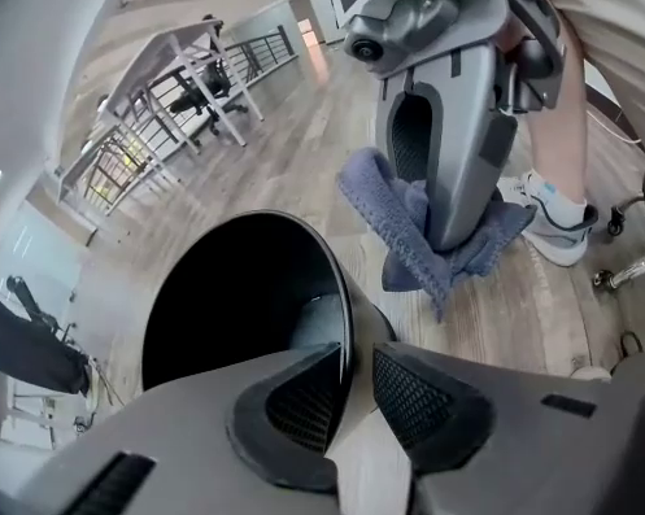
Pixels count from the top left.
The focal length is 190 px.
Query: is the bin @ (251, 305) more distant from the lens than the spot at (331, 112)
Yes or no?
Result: no
